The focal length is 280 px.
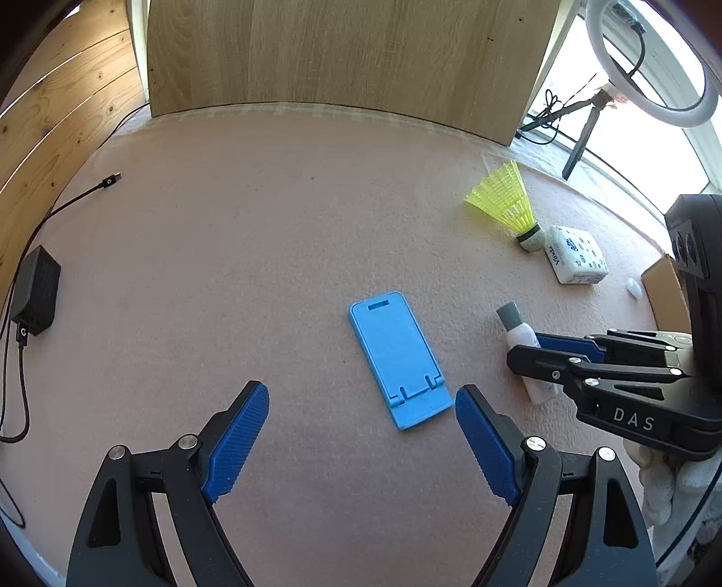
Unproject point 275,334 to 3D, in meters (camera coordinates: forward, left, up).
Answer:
(0.154, 0.050, -0.015)

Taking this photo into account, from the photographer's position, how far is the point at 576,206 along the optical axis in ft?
0.954

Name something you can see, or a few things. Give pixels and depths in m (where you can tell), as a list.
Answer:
- wooden board (339, 54)
- light-blue phone stand (400, 359): 0.154 m
- black charger (36, 289)

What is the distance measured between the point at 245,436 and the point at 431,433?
0.332 feet

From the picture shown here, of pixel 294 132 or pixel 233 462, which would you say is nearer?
pixel 233 462

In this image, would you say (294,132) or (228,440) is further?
(294,132)

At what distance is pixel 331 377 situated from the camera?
14.9 cm

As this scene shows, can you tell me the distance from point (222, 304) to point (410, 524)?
6.68 inches

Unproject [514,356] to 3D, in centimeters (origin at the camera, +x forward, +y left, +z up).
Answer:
(15.2, -9.3, -3.0)

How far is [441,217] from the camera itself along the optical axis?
21.7 centimetres

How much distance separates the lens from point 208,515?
0.042 meters

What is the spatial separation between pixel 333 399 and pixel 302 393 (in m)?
0.017

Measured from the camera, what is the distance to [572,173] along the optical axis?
1.166 ft

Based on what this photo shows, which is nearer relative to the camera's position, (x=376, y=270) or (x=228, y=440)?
(x=228, y=440)

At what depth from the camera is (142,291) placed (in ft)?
0.489

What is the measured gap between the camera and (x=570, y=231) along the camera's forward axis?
0.208 meters

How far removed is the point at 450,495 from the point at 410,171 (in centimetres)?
26.2

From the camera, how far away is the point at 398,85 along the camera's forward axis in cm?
26.8
